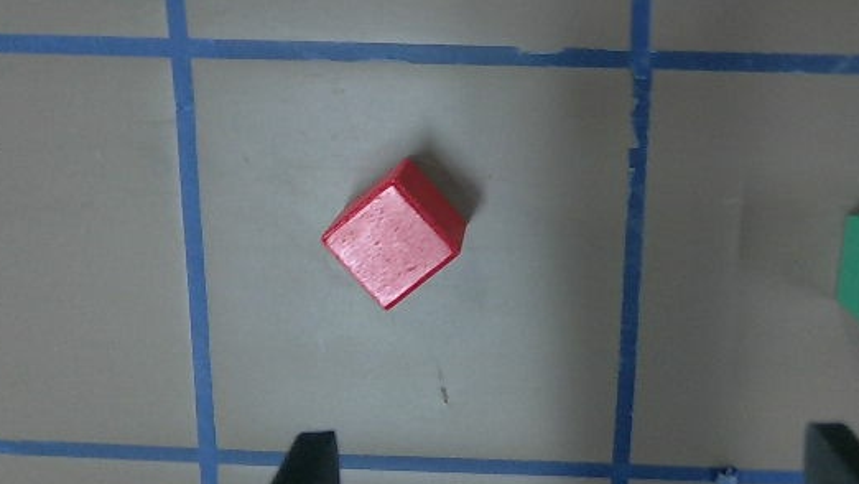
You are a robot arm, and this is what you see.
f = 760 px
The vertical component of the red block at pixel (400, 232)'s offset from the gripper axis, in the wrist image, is 0.4 centimetres up.
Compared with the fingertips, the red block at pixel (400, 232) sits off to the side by 6.5 centimetres left.
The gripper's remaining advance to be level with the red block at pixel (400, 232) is 20.6 centimetres.
